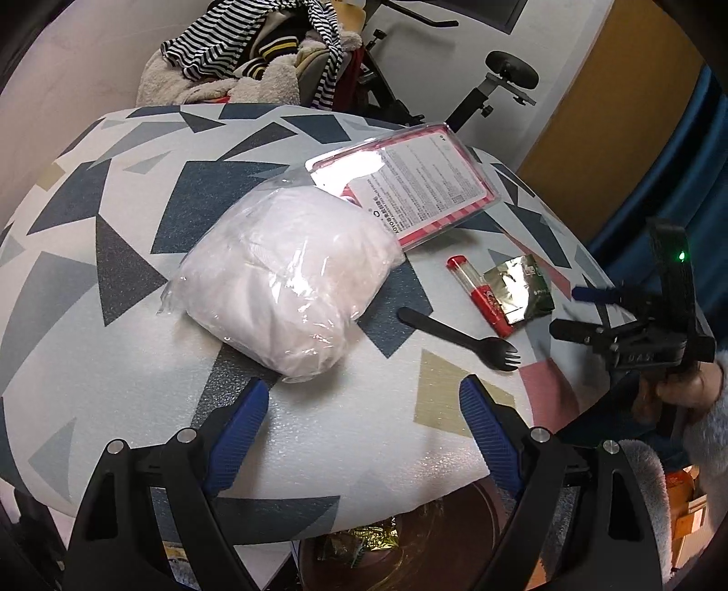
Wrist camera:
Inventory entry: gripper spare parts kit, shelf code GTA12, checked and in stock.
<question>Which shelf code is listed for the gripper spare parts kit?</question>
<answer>Shelf code GTA12</answer>
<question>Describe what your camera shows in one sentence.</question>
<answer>A table with a geometric pattern holds a clear plastic bag of something white, a flat red and white package, a black utensil, a small red tube and a shiny wrapper, with gripper jaws in the foreground and a hand holding another gripper at the right.</answer>
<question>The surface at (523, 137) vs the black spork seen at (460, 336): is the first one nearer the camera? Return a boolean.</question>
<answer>False</answer>
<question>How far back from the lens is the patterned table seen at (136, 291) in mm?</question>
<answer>140</answer>
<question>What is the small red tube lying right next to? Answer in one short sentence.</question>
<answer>It is next to a shiny gold and green wrapper.</answer>
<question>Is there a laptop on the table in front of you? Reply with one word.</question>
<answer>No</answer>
